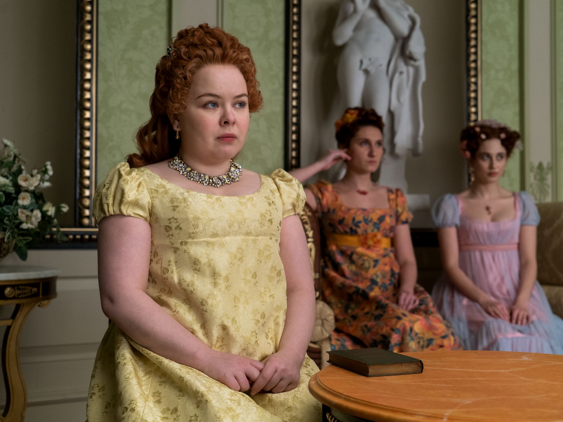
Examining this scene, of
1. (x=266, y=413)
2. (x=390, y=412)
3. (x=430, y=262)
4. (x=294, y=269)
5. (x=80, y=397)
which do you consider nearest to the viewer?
(x=390, y=412)

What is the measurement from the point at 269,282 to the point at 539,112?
3.37 metres

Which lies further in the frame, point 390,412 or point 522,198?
point 522,198

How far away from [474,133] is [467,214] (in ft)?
1.59

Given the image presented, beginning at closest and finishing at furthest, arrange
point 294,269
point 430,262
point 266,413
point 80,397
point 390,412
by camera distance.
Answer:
point 390,412 → point 266,413 → point 294,269 → point 80,397 → point 430,262

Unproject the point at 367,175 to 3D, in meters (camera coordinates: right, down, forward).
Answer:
(0.47, -0.19, 3.31)

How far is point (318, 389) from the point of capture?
119 centimetres

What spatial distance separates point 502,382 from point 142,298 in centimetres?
80

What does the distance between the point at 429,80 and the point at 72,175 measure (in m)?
2.43

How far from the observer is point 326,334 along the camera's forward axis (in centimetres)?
270

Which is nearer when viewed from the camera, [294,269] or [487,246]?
[294,269]

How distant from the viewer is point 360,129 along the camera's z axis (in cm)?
328

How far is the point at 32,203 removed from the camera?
2.52m

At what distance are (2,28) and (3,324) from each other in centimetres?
167

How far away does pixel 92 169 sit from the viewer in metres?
3.12

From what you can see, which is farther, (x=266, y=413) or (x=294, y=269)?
(x=294, y=269)

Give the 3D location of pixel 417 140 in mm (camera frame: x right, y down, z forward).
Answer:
(865, -451, 3838)

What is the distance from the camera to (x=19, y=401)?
8.55 ft

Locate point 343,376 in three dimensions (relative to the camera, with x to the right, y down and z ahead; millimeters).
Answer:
(129, 348, 1268)

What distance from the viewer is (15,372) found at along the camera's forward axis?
8.55 feet

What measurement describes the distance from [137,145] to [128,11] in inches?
60.7

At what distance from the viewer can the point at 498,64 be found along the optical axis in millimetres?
4162

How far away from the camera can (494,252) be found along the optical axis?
3272mm
